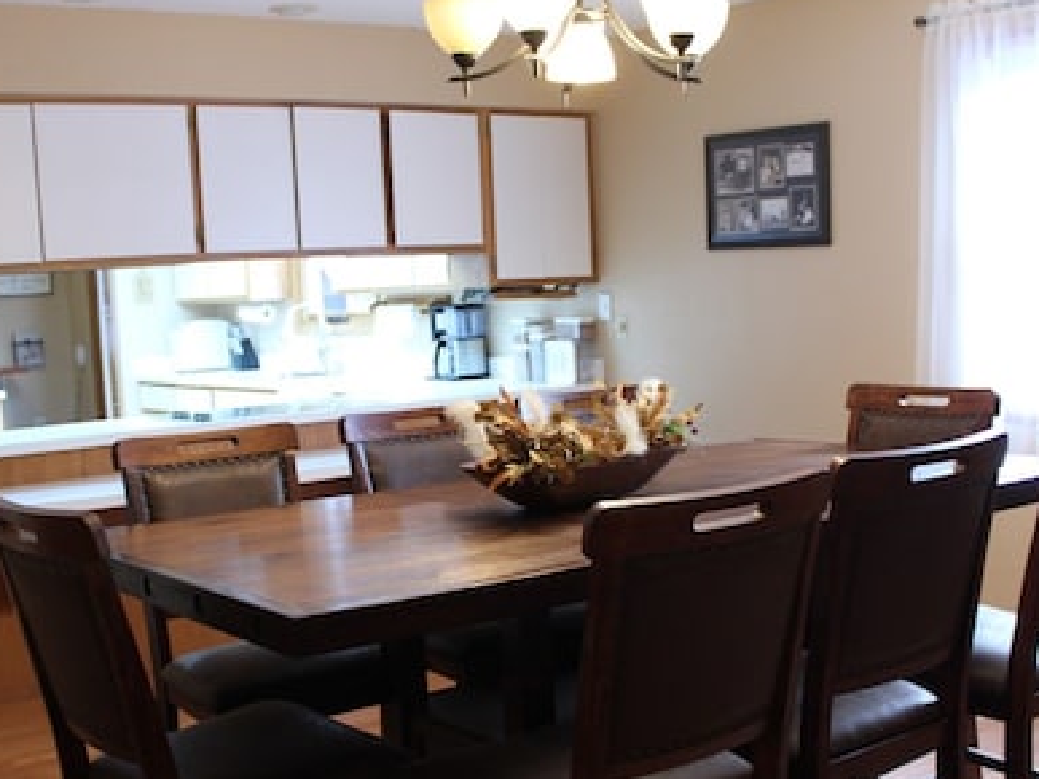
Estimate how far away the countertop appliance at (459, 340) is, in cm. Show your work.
Endpoints: (459, 300), (459, 380)
Physical size ≈ 35.1 cm
Size in the image = 380 − 300 = 80 px
Focal length ≈ 1480 px
Depth = focal length × physical size / size in the image = 1480 × 35.1 / 80 = 649.4 cm
